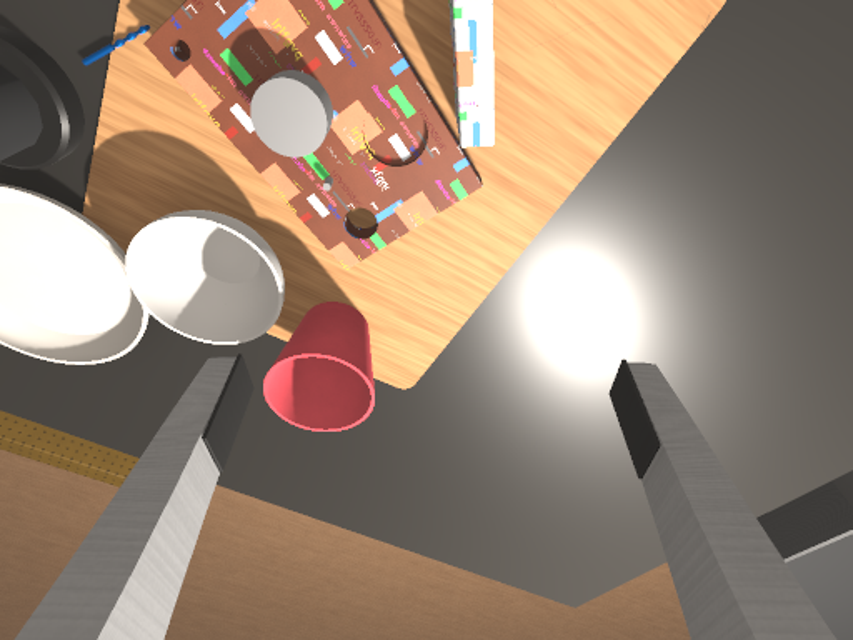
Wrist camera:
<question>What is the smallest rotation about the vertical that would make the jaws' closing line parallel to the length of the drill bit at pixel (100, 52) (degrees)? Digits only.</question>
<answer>23</answer>
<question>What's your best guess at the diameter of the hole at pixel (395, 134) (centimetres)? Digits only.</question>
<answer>4.5</answer>
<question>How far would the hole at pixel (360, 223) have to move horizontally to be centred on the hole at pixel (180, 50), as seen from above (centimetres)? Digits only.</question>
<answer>15.7</answer>
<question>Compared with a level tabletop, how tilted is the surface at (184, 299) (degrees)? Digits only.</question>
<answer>58</answer>
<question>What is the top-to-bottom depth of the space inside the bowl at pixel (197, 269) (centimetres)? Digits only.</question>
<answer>4.8</answer>
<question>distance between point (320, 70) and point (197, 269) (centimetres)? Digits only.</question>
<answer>20.5</answer>
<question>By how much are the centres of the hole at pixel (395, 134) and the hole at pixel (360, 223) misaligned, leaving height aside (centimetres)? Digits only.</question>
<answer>7.4</answer>
